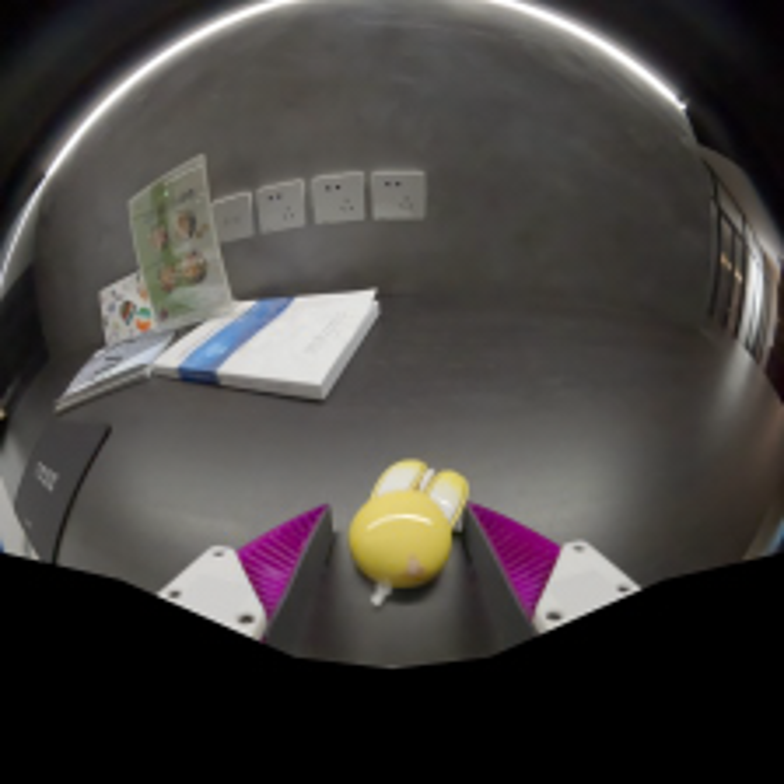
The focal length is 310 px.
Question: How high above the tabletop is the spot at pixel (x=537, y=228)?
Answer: It's 14.8 cm up.

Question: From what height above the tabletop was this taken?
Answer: The camera is at 18.8 cm.

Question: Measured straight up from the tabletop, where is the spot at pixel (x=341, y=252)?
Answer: Its height is 8.9 cm.

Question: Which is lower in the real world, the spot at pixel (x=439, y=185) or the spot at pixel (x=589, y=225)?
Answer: It's the spot at pixel (x=589, y=225).

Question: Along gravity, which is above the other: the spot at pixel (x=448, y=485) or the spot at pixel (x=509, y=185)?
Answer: The spot at pixel (x=509, y=185) is higher.

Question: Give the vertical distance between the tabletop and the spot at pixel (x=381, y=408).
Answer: Its height is 0.0 cm.

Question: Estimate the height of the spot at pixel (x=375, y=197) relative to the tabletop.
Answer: It's 18.7 cm up.

